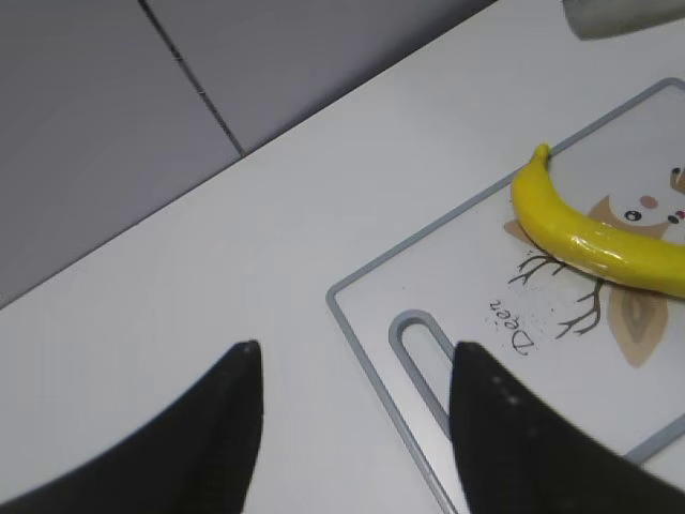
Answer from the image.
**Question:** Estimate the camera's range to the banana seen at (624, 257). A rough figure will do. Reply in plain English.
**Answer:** The depth is 37 cm.

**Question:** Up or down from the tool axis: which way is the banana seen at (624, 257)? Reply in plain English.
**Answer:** Shift down.

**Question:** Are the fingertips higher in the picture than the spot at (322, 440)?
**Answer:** Yes.

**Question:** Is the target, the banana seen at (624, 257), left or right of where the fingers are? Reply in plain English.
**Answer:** The banana seen at (624, 257)? right.

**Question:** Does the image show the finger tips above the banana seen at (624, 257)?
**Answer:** No.

